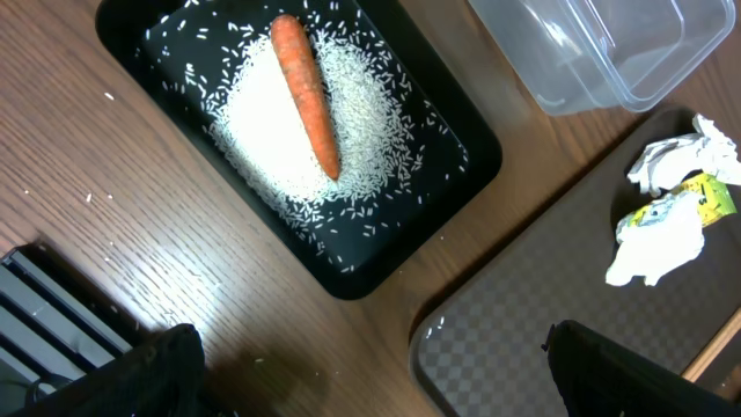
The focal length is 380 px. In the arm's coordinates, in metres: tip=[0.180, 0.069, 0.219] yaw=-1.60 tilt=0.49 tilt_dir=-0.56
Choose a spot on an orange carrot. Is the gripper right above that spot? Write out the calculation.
Orange carrot: pixel (290, 39)
Spot straight below the gripper: (301, 239)
Offset right in the picture ~ -0.010 m
Offset up in the picture ~ 0.153 m
Picture right, in the arm's axes = (cos(yaw), sin(yaw)) = (cos(-1.60), sin(-1.60)) = (-0.029, -1.000)
Picture up, in the arm's axes = (-sin(yaw), cos(yaw)) = (1.000, -0.029)
Move = offset right * picture right + offset up * picture up = -0.010 * (-0.029, -1.000) + 0.153 * (1.000, -0.029) = (0.153, 0.006) m
New position = tip + move = (0.180, 0.069) + (0.153, 0.006) = (0.333, 0.075) m
Distance to move = sqrt(0.153**2 + 0.006**2) = 0.153 m
Lined up (within 0.02 m)? 0.153 >= 0.02, so no
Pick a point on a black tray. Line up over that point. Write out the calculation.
Black tray: pixel (461, 145)
Spot straight below the gripper: (301, 239)
Offset right in the picture ~ 0.144 m
Offset up in the picture ~ 0.083 m
Picture right, in the arm's axes = (cos(yaw), sin(yaw)) = (cos(-1.60), sin(-1.60)) = (-0.029, -1.000)
Picture up, in the arm's axes = (-sin(yaw), cos(yaw)) = (1.000, -0.029)
Move = offset right * picture right + offset up * picture up = 0.144 * (-0.029, -1.000) + 0.083 * (1.000, -0.029) = (0.079, -0.146) m
New position = tip + move = (0.180, 0.069) + (0.079, -0.146) = (0.259, -0.077) m
Distance to move = sqrt(0.079**2 + (-0.146)**2) = 0.166 m
Lined up to begin with (within 0.02 m)? 0.166 >= 0.02, so no
